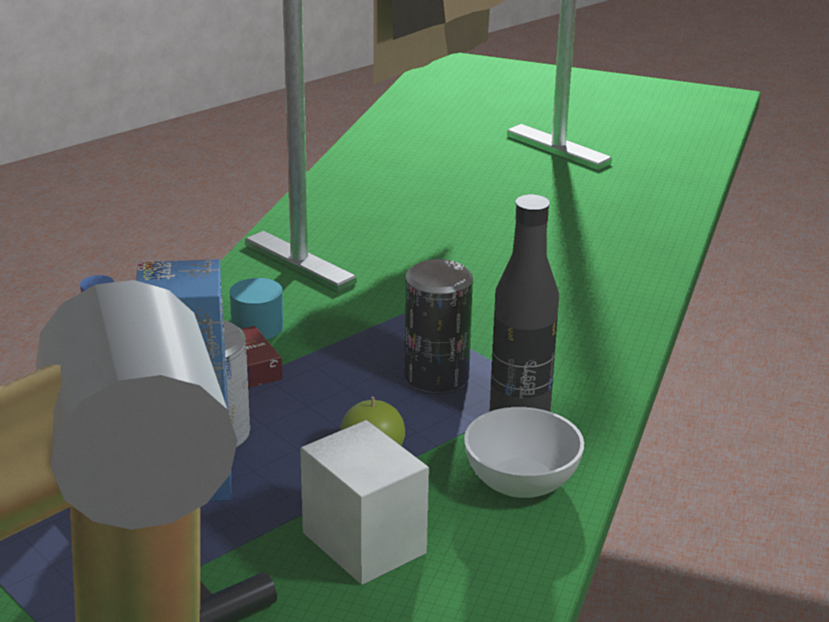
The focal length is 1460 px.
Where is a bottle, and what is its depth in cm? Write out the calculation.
Location: (525, 315)
Opposite edges: (521, 406), (532, 195)
Size in pixels = sqrt((532 - 521)^2 + (406 - 195)^2) = 211 px
Actual size ≈ 20.6 cm
Distance = focal length * actual size / size in pixels = 1460 * 20.6 / 211 = 142.5 cm
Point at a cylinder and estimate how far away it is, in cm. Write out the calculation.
Location: (257, 306)
Opposite edges: (230, 308), (282, 308)
Size in pixels = 282 - 230 = 52 px
Actual size ≈ 5.4 cm
Distance = focal length * actual size / size in pixels = 1460 * 5.4 / 52 = 151.6 cm
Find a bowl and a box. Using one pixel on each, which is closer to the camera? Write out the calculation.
Bowl: at (523, 450), depth ≈ 136.3 cm
Box: at (364, 500), depth ≈ 116.8 cm
Comparison: 116.8 < 136.3
Closer to the camera: box
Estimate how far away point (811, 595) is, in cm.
244.8
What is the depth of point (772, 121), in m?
4.26
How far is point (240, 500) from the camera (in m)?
1.30
